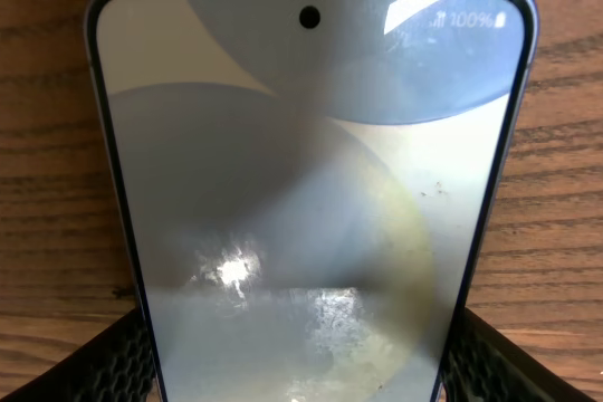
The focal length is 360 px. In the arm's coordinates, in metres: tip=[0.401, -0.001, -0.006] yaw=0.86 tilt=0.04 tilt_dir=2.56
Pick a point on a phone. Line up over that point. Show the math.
Phone: pixel (307, 117)
Spot straight below the gripper: (284, 330)
Error right in the image: about 0.004 m
Error up in the image: about 0.058 m
Image right, in the arm's axes = (cos(yaw), sin(yaw)) = (cos(0.86), sin(0.86)) = (0.652, 0.758)
Image up, in the arm's axes = (-sin(yaw), cos(yaw)) = (-0.758, 0.652)
Move = error right * image right + error up * image up = 0.004 * (0.652, 0.758) + 0.058 * (-0.758, 0.652) = (-0.041, 0.041) m
Goal = tip + move = (0.401, -0.001) + (-0.041, 0.041) = (0.360, 0.040) m
Length of the move = sqrt((-0.041)^2 + 0.041^2) = 0.058 m
Lined up before moving (within 0.02 m)? 0.058 >= 0.02, so no
